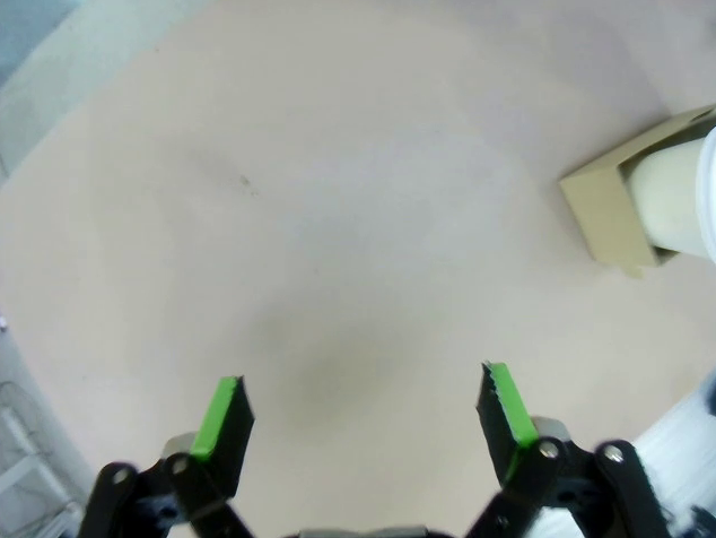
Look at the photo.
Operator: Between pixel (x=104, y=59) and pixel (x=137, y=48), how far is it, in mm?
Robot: approx. 39 millimetres
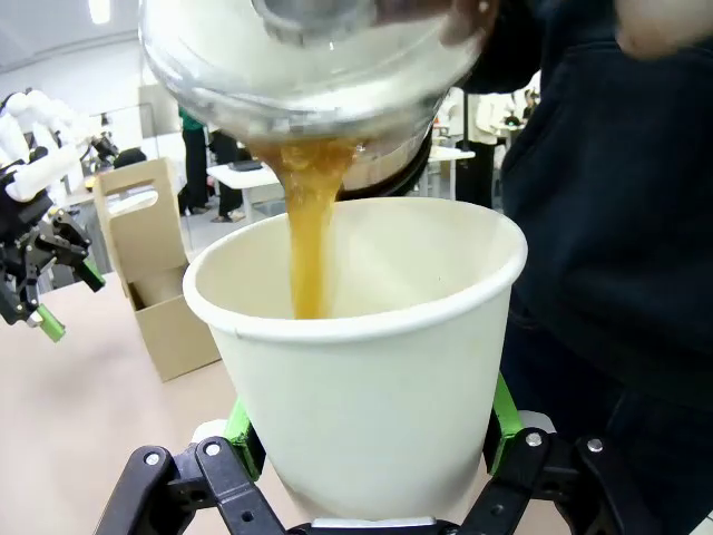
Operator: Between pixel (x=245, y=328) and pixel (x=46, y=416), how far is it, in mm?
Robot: approx. 449 millimetres
